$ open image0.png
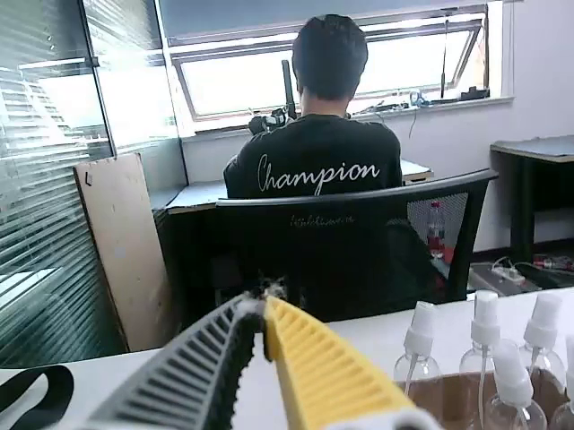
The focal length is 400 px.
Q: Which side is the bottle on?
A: Right.
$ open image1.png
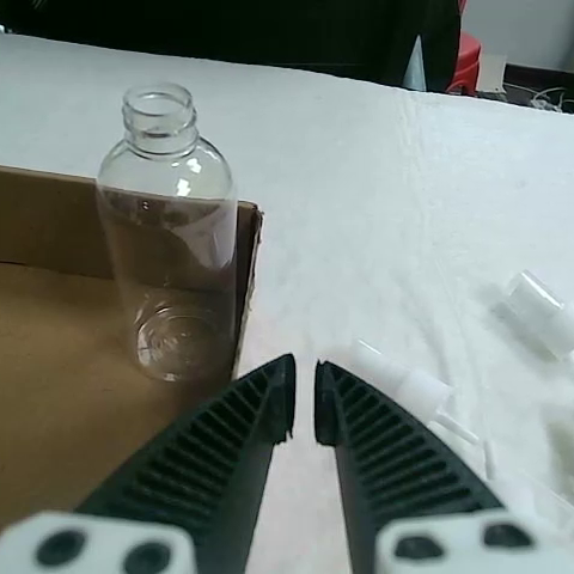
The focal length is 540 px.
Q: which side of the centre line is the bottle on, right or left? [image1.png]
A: Left.
